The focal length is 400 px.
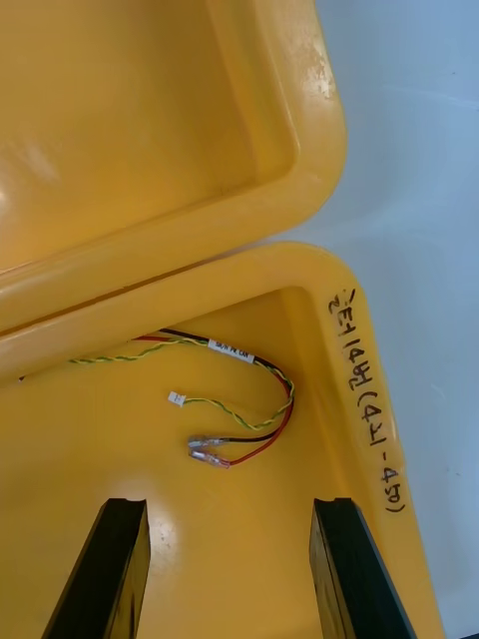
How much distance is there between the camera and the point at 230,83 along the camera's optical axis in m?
0.17

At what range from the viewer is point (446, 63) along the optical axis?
174mm

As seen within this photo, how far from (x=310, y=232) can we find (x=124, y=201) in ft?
0.29

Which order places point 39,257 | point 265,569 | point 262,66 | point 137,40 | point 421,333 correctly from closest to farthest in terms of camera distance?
point 262,66, point 137,40, point 39,257, point 421,333, point 265,569

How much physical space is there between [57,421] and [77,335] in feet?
0.33

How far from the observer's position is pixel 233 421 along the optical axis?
0.693 feet

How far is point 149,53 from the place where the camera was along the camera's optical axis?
0.17 meters

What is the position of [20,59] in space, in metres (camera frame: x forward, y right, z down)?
(0.165, -0.089, -0.110)

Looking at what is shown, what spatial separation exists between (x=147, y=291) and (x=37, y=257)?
0.09 m

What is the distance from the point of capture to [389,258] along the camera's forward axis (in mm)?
197

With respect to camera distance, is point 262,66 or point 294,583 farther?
point 294,583

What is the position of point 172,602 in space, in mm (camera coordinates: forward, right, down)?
(241, -36, 175)

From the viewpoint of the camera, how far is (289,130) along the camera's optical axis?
117 mm

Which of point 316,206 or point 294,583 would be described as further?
point 294,583

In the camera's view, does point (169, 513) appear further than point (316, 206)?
Yes

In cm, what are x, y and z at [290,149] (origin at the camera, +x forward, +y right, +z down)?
(11.9, 1.8, -5.1)

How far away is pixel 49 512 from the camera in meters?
0.22

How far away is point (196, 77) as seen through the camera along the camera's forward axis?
0.17 m

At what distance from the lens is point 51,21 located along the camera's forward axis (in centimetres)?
16.2

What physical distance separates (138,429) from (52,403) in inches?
1.83

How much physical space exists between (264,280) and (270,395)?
99 millimetres

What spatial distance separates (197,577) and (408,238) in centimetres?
22.9

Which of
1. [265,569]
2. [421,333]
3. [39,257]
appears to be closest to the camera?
[39,257]
